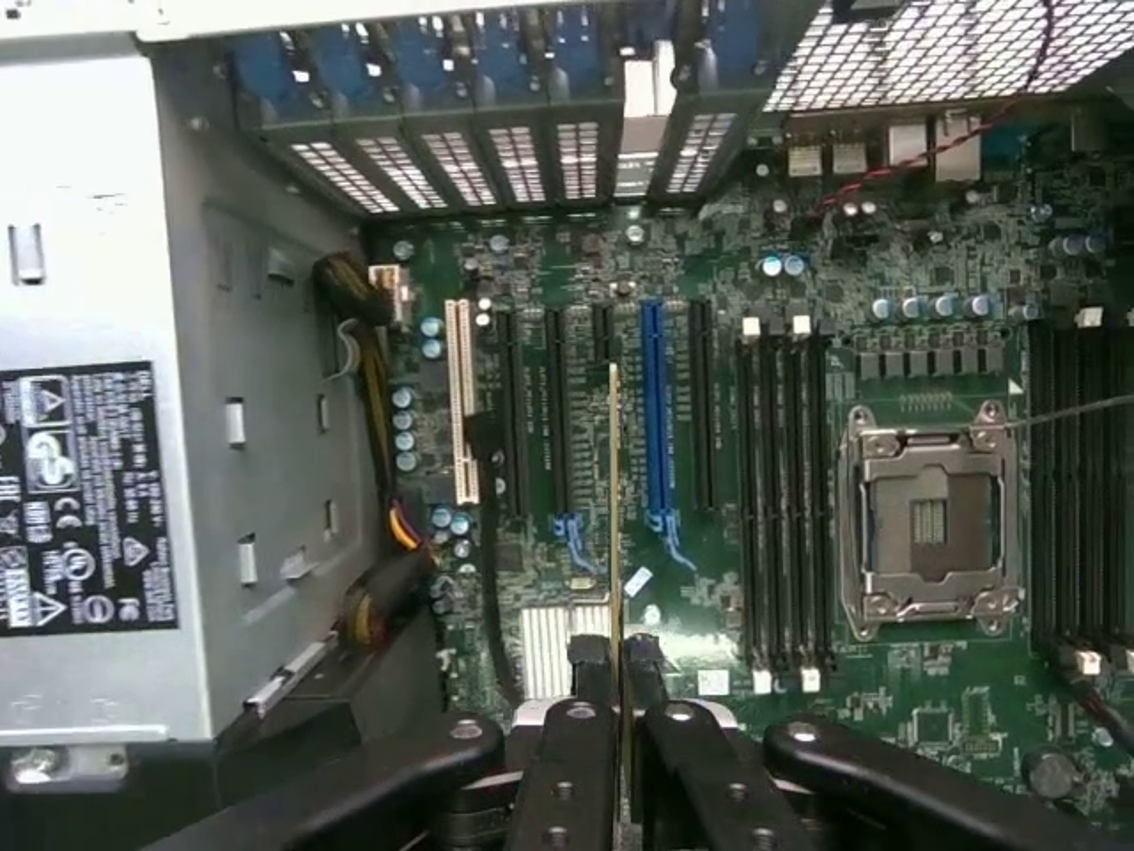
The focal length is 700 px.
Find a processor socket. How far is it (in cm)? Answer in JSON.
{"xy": [927, 495], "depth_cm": 29.7}
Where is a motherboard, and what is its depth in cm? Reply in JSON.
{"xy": [808, 447], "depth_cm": 29.9}
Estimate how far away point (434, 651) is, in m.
0.288
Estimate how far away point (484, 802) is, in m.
0.092
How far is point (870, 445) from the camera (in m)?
0.294
